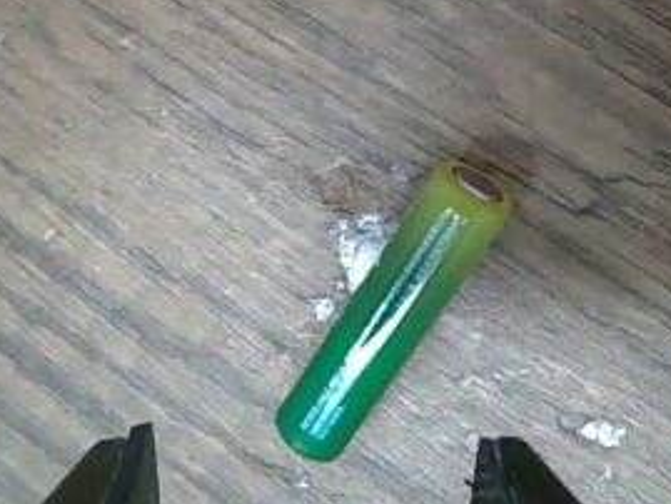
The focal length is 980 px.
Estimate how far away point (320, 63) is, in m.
0.123
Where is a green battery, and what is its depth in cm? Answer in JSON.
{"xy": [440, 240], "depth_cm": 11.3}
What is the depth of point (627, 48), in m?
0.109
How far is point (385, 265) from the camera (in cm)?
11.7
